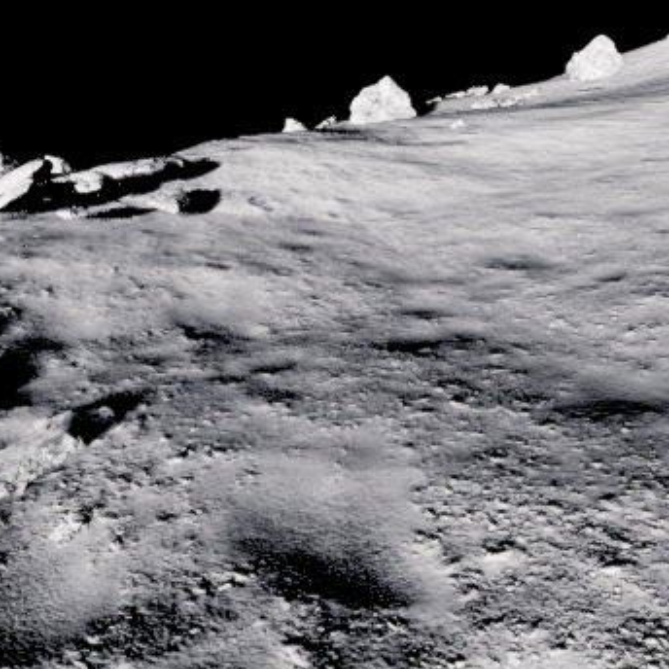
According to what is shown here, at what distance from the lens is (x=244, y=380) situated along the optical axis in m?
6.12

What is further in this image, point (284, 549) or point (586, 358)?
point (586, 358)

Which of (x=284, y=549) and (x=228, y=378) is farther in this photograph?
(x=228, y=378)

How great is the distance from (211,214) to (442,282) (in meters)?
6.15

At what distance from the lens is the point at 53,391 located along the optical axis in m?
6.44

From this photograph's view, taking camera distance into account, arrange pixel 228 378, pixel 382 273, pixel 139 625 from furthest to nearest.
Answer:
pixel 382 273 → pixel 228 378 → pixel 139 625

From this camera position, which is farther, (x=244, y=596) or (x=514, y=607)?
(x=244, y=596)

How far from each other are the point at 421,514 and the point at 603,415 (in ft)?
5.61

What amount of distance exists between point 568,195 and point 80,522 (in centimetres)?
971

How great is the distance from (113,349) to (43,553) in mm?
3204

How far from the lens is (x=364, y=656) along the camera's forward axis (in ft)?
10.5

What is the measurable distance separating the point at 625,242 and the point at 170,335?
6163 millimetres

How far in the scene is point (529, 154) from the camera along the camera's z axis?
14.4 metres

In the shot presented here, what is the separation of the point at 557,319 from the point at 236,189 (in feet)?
30.4

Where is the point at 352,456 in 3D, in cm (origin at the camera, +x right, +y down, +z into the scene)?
(15, 82, 457)

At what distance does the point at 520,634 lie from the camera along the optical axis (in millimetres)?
3084

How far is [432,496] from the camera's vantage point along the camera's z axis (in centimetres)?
401

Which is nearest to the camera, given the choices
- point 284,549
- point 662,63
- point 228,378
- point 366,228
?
point 284,549

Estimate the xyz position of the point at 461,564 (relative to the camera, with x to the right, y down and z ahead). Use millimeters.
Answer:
(707, 1220, 3513)

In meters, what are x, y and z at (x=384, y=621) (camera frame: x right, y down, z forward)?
(0.27, 1.40, 3.33)

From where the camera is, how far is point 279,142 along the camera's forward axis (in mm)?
18486

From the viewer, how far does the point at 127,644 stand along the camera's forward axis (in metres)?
3.58

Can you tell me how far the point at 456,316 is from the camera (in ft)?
23.4
